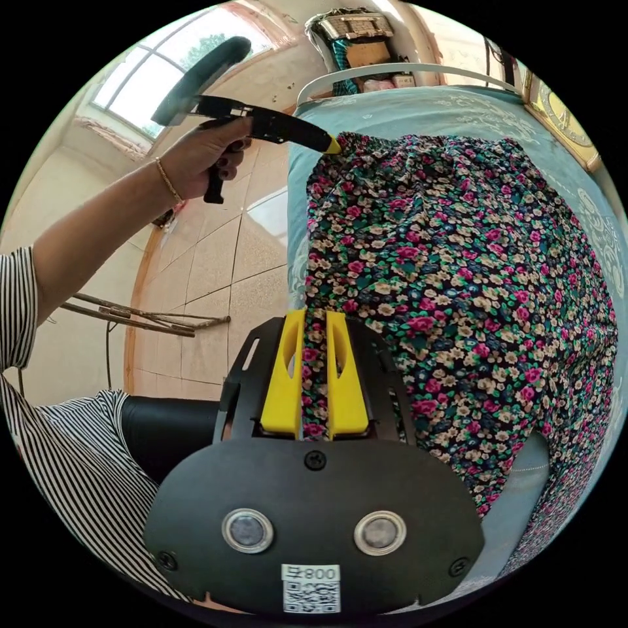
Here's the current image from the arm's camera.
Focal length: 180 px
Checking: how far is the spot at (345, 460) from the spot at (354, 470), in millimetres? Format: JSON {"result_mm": 4}
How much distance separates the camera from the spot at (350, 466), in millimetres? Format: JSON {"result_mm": 42}
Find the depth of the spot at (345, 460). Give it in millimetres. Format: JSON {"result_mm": 44}
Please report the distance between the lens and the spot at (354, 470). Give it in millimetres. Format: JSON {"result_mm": 41}
